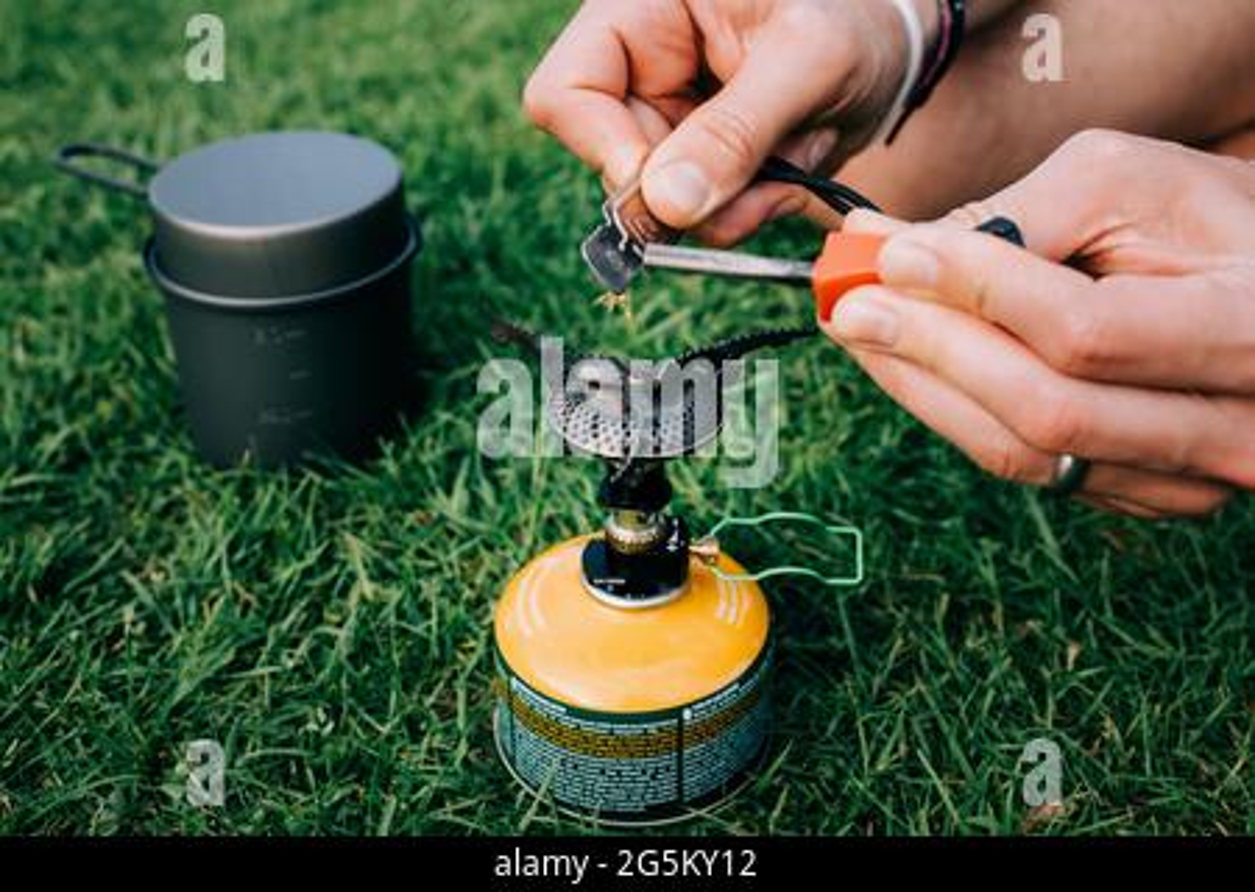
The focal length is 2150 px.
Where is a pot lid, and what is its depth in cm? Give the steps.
Pixel: (277, 213)
Endpoints: (154, 227), (402, 202)
Apparent size = √((402 - 154)² + (227 - 202)²) = 249 px
Physical size ≈ 10.9 cm
Depth = focal length × physical size / apparent size = 2150 × 10.9 / 249 = 94.1 cm
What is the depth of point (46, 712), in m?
0.848
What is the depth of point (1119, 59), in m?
0.937
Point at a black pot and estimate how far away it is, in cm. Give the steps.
Pixel: (280, 291)
Endpoints: (230, 140), (341, 455)
Apparent size = √((341 - 230)² + (455 - 140)²) = 334 px
Physical size ≈ 14.8 cm
Depth = focal length × physical size / apparent size = 2150 × 14.8 / 334 = 95.3 cm
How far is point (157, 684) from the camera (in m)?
0.862
